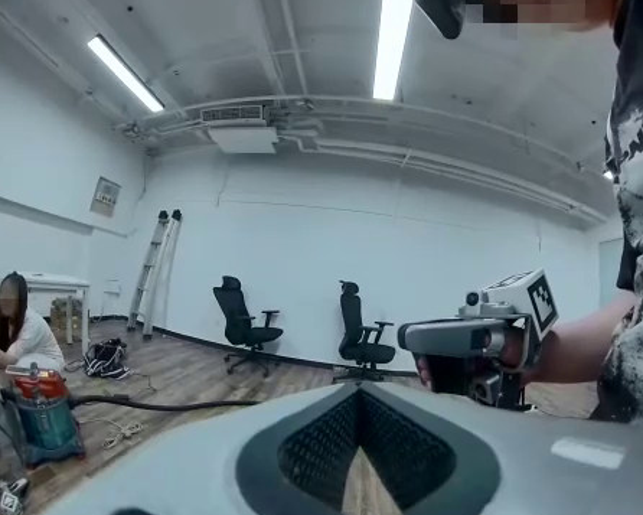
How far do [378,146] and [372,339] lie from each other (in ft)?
7.520

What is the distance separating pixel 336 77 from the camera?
2.292 meters

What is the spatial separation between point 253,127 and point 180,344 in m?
2.907

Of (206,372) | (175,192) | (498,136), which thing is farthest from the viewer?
(175,192)

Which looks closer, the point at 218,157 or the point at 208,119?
the point at 208,119

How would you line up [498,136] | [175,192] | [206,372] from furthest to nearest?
1. [175,192]
2. [498,136]
3. [206,372]

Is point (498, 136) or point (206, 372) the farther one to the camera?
point (498, 136)

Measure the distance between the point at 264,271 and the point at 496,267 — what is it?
3203 mm

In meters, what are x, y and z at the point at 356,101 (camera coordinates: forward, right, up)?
(2.490, 0.392, 1.994)

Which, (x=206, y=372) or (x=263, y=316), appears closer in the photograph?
(x=206, y=372)

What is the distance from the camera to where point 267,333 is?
2.354 metres

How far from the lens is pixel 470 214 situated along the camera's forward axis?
268.4cm

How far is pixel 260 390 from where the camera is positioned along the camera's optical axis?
1.801 m

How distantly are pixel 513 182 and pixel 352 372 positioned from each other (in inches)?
123.93

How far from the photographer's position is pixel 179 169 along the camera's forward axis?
3.296 meters

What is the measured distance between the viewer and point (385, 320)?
8.395 feet

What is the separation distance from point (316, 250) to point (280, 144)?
1640 millimetres

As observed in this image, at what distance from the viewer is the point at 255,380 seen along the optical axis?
199.9 cm

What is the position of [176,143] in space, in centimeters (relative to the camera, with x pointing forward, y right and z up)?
(327.3, -247.2, 194.2)

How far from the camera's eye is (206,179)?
10.480ft

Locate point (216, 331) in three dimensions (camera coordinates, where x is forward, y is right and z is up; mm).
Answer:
(2785, -1440, -967)

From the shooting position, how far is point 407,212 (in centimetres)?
278.2

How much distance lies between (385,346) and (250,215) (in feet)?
7.960
